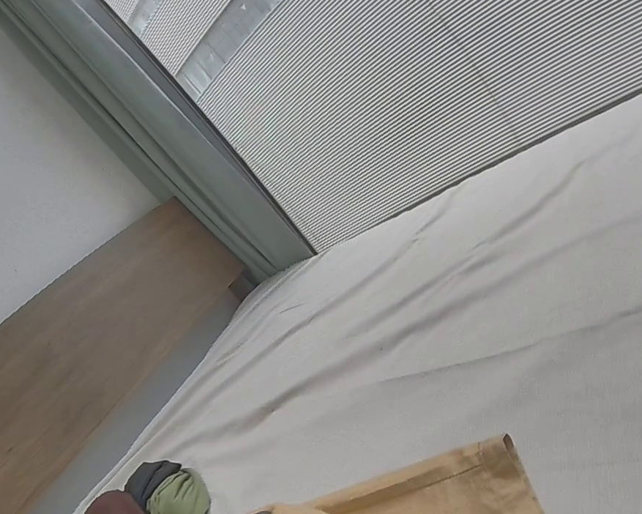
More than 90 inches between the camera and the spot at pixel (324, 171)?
no
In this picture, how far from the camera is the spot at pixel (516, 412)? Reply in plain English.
Around 12.1 inches.
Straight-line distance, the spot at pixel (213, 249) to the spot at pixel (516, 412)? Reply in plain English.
roughly 48.7 inches
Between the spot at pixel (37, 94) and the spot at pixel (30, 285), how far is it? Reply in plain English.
About 31.5 inches, straight-line.
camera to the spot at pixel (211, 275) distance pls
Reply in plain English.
Roughly 52.2 inches.
